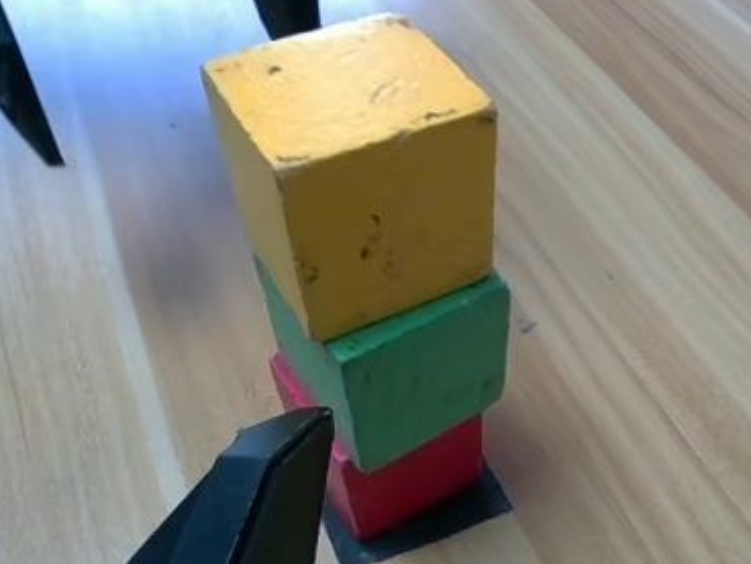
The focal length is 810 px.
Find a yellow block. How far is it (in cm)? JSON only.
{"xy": [356, 133], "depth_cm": 13.7}
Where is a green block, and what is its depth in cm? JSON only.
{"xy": [411, 374], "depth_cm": 17.6}
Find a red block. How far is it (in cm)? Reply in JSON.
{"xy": [374, 501], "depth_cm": 20.9}
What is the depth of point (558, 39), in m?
0.391
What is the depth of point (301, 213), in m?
0.138
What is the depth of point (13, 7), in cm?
39.1
